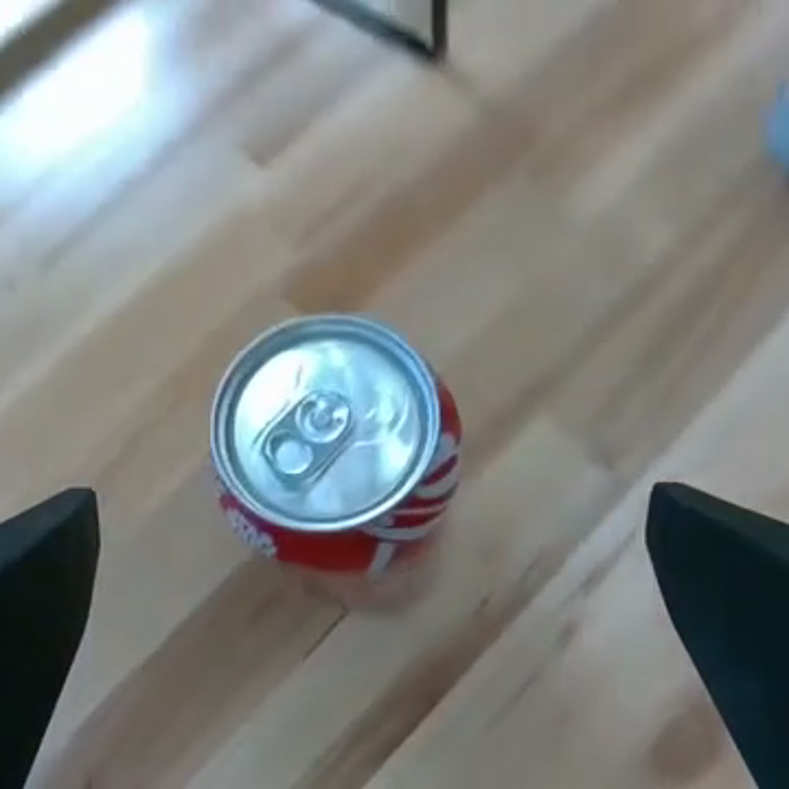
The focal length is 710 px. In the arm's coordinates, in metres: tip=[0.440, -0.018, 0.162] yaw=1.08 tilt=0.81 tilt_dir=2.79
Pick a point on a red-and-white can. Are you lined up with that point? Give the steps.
Red-and-white can: at (329, 465)
Where the gripper would land if it went straight down: (404, 653)
Error right in the picture ≈ -0.012 m
Error up in the picture ≈ 0.027 m
Picture right, in the arm's axes = (cos(yaw), sin(yaw)) = (cos(1.08), sin(1.08)) = (0.471, 0.882)
Picture up, in the arm's axes = (-sin(yaw), cos(yaw)) = (-0.882, 0.471)
Move = error right * picture right + error up * picture up = -0.012 * (0.471, 0.882) + 0.027 * (-0.882, 0.471) = (-0.029, 0.002) m
New position = tip + move = (0.440, -0.018) + (-0.029, 0.002) = (0.411, -0.016) m
Length of the move = sqrt((-0.029)^2 + 0.002^2) = 0.029 m
Lined up (within 0.02 m)? 0.029 >= 0.02, so no
